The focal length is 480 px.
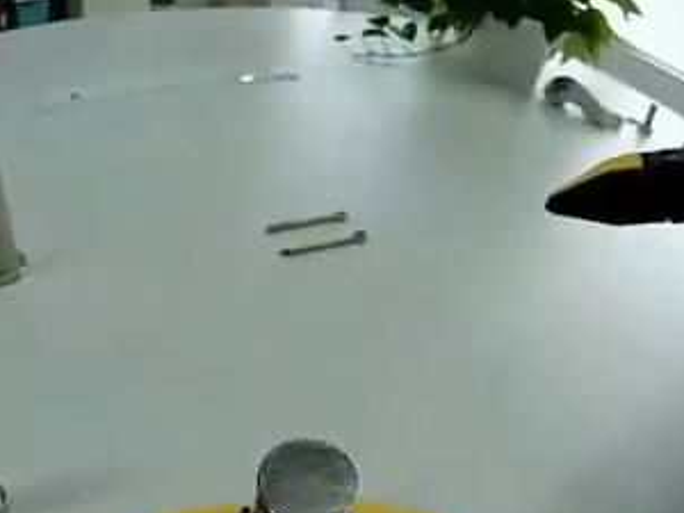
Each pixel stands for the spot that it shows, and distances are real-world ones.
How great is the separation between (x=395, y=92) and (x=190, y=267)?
16.09 inches

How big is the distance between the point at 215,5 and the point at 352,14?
280.1cm

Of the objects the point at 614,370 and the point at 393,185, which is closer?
the point at 614,370

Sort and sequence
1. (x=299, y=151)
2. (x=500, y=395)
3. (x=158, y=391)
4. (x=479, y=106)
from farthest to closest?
1. (x=479, y=106)
2. (x=299, y=151)
3. (x=500, y=395)
4. (x=158, y=391)

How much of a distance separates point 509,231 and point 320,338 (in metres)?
0.177

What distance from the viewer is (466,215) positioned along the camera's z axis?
12.74 inches

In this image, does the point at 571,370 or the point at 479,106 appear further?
the point at 479,106

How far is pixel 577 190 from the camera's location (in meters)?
0.184

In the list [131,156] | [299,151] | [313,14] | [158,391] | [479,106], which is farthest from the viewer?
[313,14]

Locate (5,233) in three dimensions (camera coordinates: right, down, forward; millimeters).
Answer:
(-152, -13, 182)

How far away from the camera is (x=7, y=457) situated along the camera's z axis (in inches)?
4.92

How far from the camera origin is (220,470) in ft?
0.472

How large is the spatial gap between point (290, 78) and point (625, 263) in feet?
1.300

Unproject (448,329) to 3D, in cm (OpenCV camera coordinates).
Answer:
(5.1, 3.4, 22.4)

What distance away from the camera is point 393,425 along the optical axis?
0.174 meters

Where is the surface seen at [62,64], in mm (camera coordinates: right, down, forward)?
(-340, -250, 499)

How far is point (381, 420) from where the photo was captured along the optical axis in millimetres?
174

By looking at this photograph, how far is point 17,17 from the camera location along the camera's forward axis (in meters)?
3.368

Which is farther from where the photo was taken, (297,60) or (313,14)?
(313,14)

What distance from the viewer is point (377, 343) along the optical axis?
0.683 feet

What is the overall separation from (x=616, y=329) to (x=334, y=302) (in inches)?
6.76

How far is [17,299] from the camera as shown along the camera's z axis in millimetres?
184

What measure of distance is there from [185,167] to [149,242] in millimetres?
90
